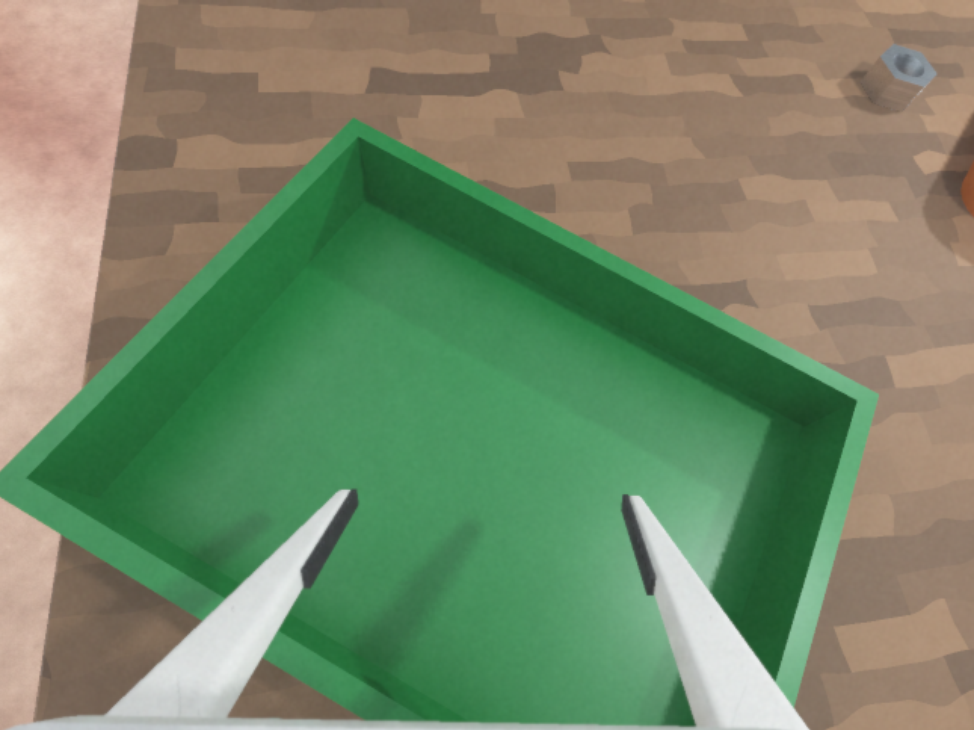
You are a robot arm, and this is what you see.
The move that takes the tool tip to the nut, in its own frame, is 22.9 cm to the right, 14.4 cm up and 23.5 cm forward.
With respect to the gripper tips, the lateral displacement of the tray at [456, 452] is 1.8 cm to the left.
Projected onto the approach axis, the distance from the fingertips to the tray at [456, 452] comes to 6.1 cm.
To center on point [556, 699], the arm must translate right.
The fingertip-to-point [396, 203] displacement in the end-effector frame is 5.2 cm to the left, 7.7 cm up and 13.4 cm forward.
